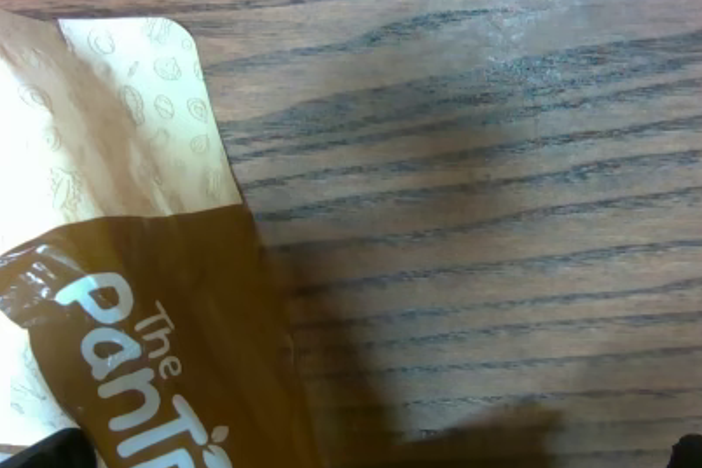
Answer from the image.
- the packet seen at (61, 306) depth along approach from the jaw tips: 0.6 cm
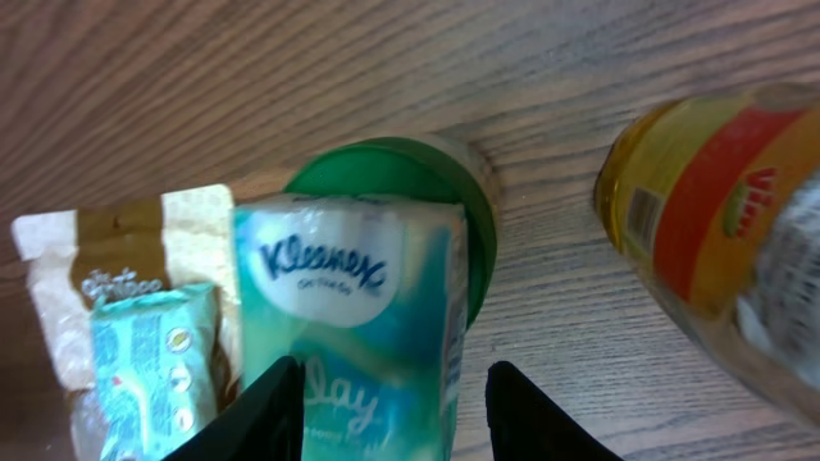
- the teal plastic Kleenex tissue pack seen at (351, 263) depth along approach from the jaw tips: 0.8 cm
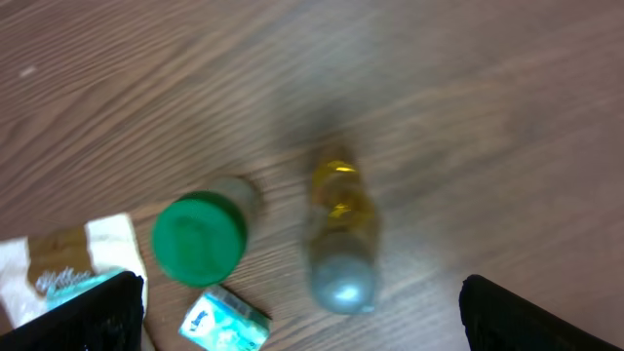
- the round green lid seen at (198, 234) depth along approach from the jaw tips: 10.9 cm
